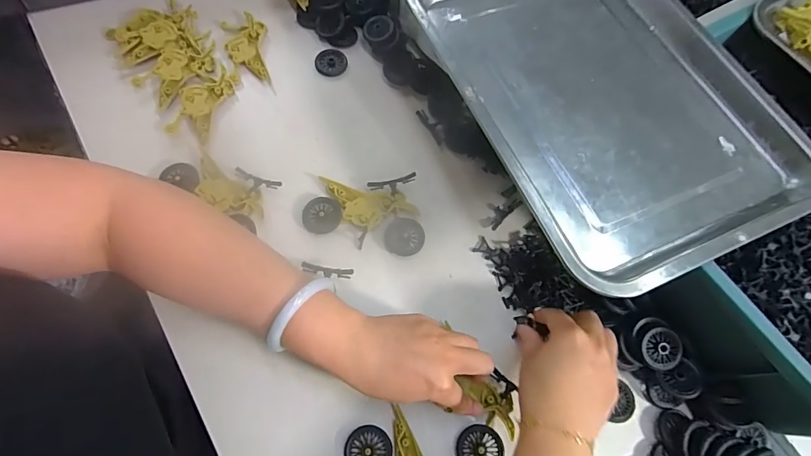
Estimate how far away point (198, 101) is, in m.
0.456
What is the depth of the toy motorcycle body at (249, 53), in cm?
49.9
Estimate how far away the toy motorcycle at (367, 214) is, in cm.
42.6
